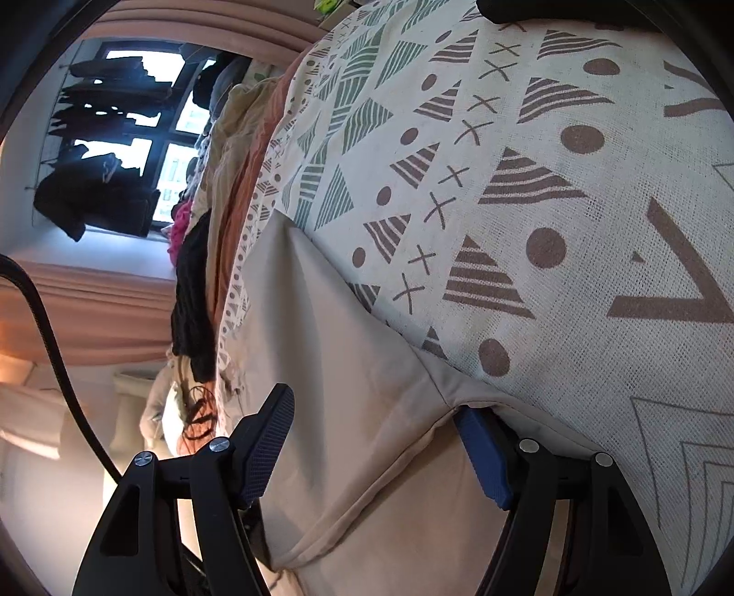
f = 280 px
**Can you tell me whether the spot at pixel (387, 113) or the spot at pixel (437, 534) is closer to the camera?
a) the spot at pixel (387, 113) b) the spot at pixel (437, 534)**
b

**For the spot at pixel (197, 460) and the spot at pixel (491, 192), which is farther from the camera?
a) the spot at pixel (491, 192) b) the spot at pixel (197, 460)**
a

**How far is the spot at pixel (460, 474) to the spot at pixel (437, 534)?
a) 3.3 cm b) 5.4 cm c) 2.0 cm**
a

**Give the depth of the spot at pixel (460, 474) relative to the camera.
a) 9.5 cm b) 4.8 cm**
a

